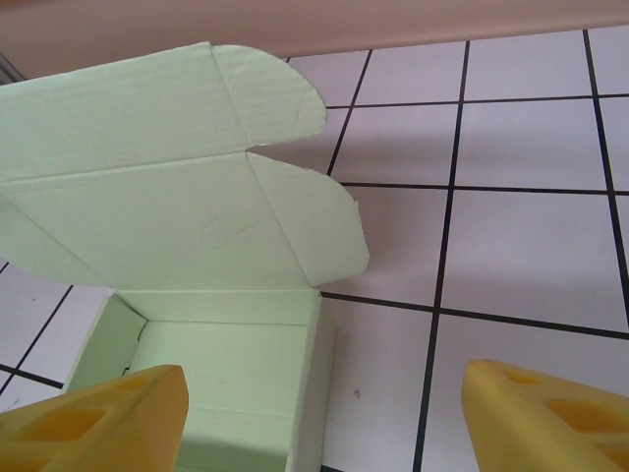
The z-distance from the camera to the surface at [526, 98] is 32.2 cm.
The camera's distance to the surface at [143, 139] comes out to 14.9 cm.
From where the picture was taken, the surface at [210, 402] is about 24.1 cm away.
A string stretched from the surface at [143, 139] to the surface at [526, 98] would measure 30.8 cm.
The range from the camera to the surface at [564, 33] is 35.6 cm.
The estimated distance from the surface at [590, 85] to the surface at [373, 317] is 26.3 cm.
